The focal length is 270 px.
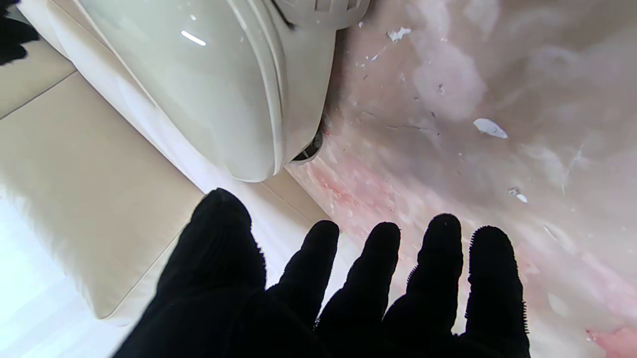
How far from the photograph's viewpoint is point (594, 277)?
0.148 m

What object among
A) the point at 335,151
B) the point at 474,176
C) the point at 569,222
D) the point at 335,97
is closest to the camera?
the point at 569,222

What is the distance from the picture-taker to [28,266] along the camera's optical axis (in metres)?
0.434

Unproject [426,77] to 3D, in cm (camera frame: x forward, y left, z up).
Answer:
(15.1, -5.8, 5.9)

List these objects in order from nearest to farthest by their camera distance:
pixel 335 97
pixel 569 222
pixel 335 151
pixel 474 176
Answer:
1. pixel 569 222
2. pixel 474 176
3. pixel 335 97
4. pixel 335 151

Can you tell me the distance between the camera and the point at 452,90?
0.473 feet

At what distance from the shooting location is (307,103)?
180 mm

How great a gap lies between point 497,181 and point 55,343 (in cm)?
62.4

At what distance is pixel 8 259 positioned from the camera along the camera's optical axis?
0.441 metres

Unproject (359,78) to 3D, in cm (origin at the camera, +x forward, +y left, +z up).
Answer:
(19.1, -2.6, 7.4)

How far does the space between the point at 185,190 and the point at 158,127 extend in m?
0.132

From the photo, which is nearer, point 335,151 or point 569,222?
point 569,222

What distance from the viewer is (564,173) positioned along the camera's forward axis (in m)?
0.127

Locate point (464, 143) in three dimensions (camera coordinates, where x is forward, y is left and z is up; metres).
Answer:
(0.160, -0.083, 0.023)

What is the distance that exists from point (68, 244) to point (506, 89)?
56.7 centimetres

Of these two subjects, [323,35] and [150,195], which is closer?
[323,35]

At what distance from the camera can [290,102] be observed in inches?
6.40

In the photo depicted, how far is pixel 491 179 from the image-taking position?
16.0cm

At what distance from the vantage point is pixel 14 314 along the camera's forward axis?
1.365ft

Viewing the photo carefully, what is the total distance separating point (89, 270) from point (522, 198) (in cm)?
52.8

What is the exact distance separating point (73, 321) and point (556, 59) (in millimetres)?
621

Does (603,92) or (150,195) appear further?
(150,195)

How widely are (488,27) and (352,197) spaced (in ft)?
0.759
